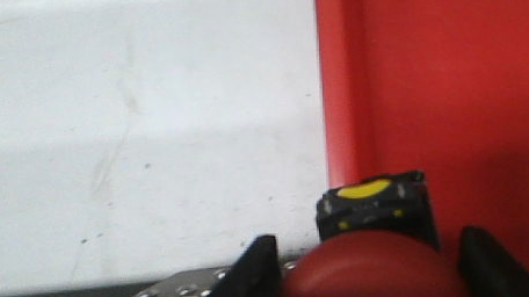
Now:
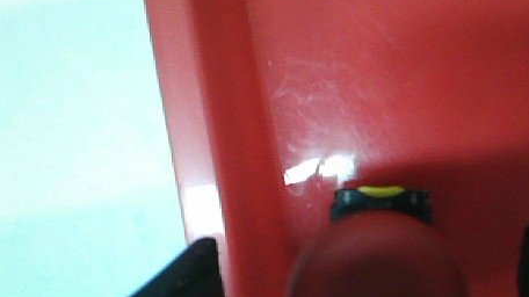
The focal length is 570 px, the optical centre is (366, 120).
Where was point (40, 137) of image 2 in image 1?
[222, 80]
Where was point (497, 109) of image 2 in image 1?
[524, 82]
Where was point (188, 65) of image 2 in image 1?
[339, 33]
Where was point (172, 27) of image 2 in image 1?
[331, 10]
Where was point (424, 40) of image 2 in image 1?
[478, 34]
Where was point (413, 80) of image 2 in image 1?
[470, 60]
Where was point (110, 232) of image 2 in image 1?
[264, 145]
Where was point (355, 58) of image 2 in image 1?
[433, 43]
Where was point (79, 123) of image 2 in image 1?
[249, 73]
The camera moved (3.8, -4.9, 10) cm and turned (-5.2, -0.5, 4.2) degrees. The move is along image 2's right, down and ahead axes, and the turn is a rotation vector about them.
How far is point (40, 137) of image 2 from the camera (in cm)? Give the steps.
In image 1: (222, 80)
Lens distortion: small
With the camera's turn undone = (222, 80) rotated by (5.2, 0.5, -4.2) degrees = (221, 38)
Parallax in x = 221 - 40 = 181 px
Pixels from centre = 221 - 366 = -145 px
Depth = (focal length * move right - pixels from centre * move ahead) / parallax = (570 * 3.8 - (-145) * 10) / 181 = (2166 - (-1450)) / 181 = 3616 / 181 = 20.0 cm
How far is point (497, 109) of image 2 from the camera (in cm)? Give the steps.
In image 1: (524, 82)
Lens distortion: small
With the camera's turn undone = (524, 82) rotated by (5.2, 0.5, -4.2) degrees = (526, 18)
Parallax in y = 18 - 109 = -91 px
Pixels from centre = 18 - 120 = -102 px
Depth = (focal length * move down - pixels from centre * move ahead) / parallax = (570 * (-4.9) - (-102) * 10) / (-91) = (-2793 - (-1020)) / (-91) = -1773 / (-91) = 19.5 cm
